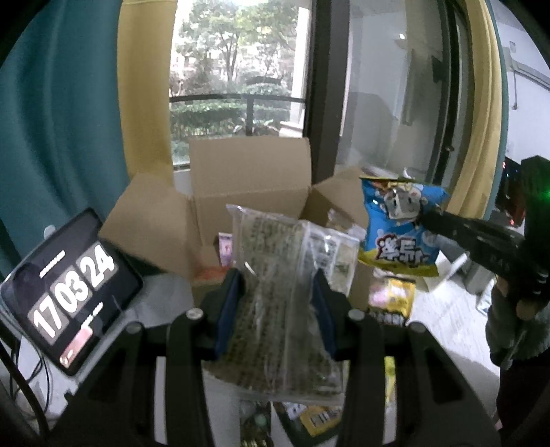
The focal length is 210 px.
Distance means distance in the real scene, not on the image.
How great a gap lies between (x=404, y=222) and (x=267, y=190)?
315 mm

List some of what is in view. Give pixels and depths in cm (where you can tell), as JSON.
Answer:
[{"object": "cardboard box", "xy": [248, 193], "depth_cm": 43.7}, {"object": "clear packet", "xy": [285, 295]}]

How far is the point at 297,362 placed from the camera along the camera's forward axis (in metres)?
0.10

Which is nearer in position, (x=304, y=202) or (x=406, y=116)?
(x=304, y=202)

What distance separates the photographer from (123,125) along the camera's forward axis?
0.23 m

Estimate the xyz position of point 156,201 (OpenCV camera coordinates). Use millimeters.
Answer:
(-179, -31, 289)

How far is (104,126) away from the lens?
195mm

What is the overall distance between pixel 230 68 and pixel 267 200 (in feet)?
0.99

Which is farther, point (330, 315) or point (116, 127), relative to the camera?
point (116, 127)

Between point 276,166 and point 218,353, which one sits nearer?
point 218,353

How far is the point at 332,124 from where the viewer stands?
1.442 feet

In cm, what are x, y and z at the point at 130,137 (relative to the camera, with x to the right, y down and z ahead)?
(-22.4, -13.3, 25.6)

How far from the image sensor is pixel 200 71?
0.32 metres

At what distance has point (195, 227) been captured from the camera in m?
0.38

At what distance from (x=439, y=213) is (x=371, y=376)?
181mm

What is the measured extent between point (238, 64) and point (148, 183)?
0.987 feet

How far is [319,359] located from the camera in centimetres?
10.0

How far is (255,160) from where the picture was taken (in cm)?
42.3
